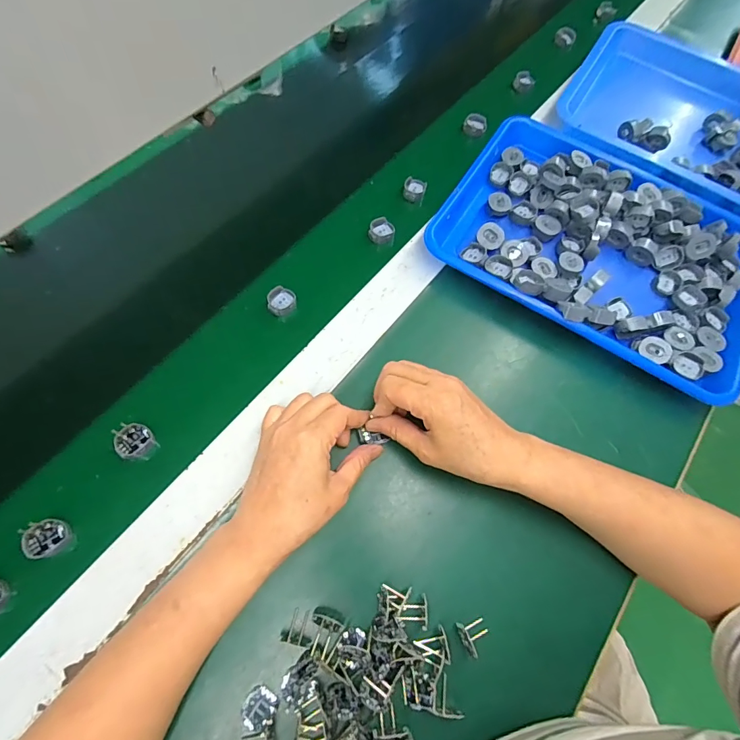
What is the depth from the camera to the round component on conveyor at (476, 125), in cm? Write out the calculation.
Opposite edges: (462, 125), (487, 125)
Actual size across the view ~ 3.4 cm
Size in the image = 487 - 462 = 25 px
Focal length ~ 420 px
Depth = focal length * actual size / size in the image = 420 * 3.4 / 25 = 57.1 cm
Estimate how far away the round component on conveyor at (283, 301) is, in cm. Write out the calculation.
Opposite edges: (281, 285), (281, 317)
Actual size across the view ~ 3.3 cm
Size in the image = 317 - 285 = 32 px
Depth = focal length * actual size / size in the image = 420 * 3.3 / 32 = 43.3 cm
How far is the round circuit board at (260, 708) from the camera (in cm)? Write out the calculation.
Opposite edges: (260, 684), (260, 739)
Actual size across the view ~ 3.8 cm
Size in the image = 739 - 684 = 55 px
Depth = focal length * actual size / size in the image = 420 * 3.8 / 55 = 29.0 cm
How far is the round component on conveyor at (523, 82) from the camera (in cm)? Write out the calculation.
Opposite edges: (511, 82), (535, 82)
Actual size across the view ~ 3.3 cm
Size in the image = 535 - 511 = 24 px
Depth = focal length * actual size / size in the image = 420 * 3.3 / 24 = 57.8 cm
